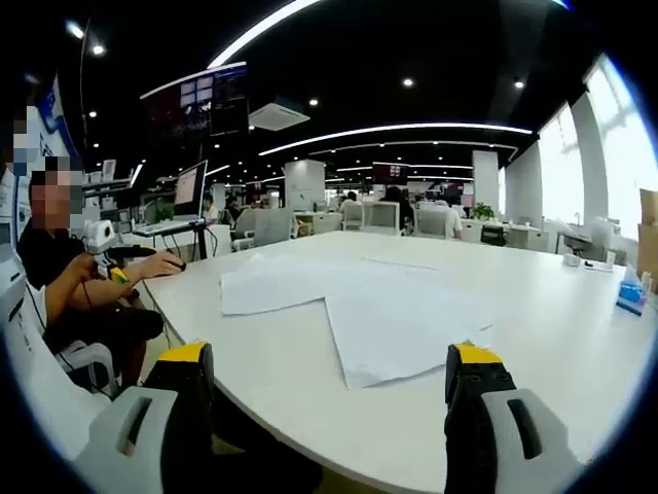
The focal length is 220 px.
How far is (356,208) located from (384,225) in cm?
145.4

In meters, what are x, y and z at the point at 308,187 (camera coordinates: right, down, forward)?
(-0.539, -1.626, 5.502)

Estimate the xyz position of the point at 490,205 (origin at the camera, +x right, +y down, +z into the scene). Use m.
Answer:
(4.200, -1.158, 4.398)

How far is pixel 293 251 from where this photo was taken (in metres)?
0.83

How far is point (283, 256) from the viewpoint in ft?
2.42

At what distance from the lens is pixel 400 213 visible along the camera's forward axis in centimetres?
269.9

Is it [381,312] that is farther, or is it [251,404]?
[381,312]

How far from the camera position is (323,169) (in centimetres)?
553.7

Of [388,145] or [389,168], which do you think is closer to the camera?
[389,168]

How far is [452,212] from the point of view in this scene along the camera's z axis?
2.25 metres

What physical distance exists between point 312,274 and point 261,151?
5.62 metres

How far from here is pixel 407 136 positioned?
4.72 meters

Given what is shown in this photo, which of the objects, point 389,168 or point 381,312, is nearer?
point 381,312

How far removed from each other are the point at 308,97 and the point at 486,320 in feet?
12.85

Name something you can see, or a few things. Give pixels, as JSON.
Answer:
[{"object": "seated person", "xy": [72, 277]}, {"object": "blue tissue pack", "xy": [629, 288]}]

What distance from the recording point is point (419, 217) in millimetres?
2549

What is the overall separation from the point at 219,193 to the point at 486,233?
609.7 centimetres

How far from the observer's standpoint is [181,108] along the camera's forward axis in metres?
0.64
